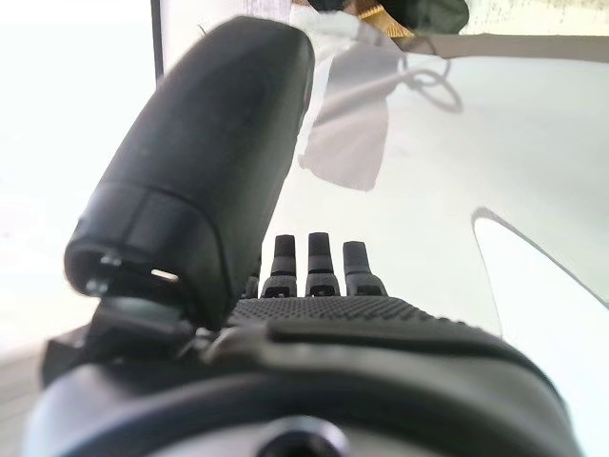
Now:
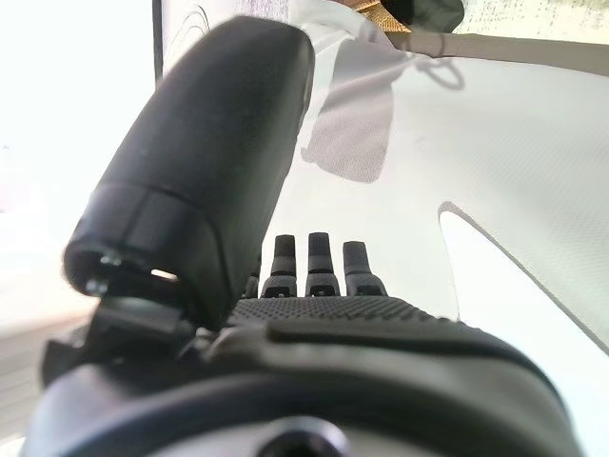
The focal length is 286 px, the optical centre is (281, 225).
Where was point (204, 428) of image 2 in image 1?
on the gripper
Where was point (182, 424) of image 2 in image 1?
on the gripper
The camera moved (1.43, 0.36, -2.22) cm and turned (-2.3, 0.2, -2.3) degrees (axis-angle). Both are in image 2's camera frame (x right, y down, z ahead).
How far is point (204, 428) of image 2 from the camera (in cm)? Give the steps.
In image 1: it moves with the camera, so can't triangulate
Estimated depth ≈ 4.8 cm
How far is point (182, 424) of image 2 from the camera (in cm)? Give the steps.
In image 1: it moves with the camera, so can't triangulate
Estimated depth ≈ 4.7 cm
